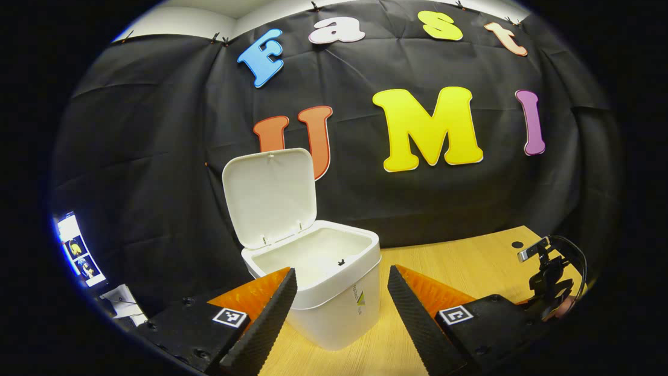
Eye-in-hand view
please estimate depth for the spot at pixel (426, 207)
Report lengths in centimetres.
Looks like 59.3 centimetres.
What's the depth to the wooden table near (473, 263) in centimetres?
44.3 centimetres, roughly.
Find the depth of the spot at pixel (348, 295). Report lengths in centimetres.
It's 24.3 centimetres away.
Roughly how much farther back than the spot at pixel (304, 301) is the spot at pixel (441, 265) in centimetres?
The spot at pixel (441, 265) is farther by 30.3 centimetres.
What's the depth to the spot at pixel (360, 226) in centimetres?
The camera is 66.3 centimetres from the spot at pixel (360, 226).
